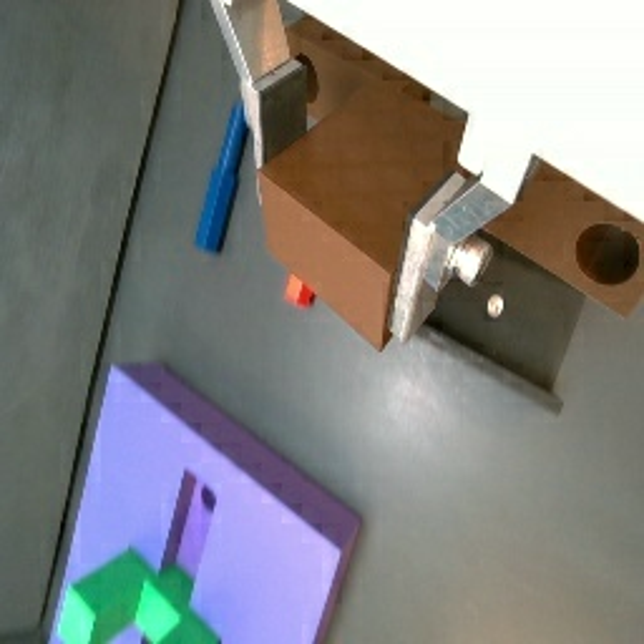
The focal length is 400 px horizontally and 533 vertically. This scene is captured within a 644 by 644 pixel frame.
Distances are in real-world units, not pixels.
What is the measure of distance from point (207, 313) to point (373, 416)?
17.1cm

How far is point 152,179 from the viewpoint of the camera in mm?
399

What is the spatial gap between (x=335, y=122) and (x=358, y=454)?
0.665 feet

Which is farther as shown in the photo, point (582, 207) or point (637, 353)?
point (637, 353)

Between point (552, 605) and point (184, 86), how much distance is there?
0.443m

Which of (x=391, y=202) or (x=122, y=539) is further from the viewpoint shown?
(x=122, y=539)

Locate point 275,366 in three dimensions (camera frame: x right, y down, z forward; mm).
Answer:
(-34, 27, 342)

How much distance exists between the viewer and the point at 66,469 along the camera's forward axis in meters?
0.429

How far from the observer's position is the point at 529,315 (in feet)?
0.853

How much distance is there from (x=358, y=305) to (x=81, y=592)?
0.907 feet

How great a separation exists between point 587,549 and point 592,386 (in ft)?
0.261

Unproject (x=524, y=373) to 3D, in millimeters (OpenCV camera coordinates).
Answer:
(140, 24, 261)

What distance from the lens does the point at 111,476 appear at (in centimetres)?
34.3

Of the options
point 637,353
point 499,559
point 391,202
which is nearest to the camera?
point 391,202

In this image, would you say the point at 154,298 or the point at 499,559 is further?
the point at 154,298

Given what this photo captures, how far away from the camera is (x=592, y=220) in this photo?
0.149 metres

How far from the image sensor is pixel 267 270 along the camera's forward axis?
1.134ft

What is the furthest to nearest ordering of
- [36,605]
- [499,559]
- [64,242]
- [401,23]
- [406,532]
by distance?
[36,605] > [64,242] > [406,532] > [499,559] > [401,23]

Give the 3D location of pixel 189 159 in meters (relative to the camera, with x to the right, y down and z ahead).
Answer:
(-0.121, -0.120, 0.380)

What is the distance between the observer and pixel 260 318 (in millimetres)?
348

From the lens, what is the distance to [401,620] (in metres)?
0.298

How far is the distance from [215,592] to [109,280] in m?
0.256

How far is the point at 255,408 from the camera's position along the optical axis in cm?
34.9
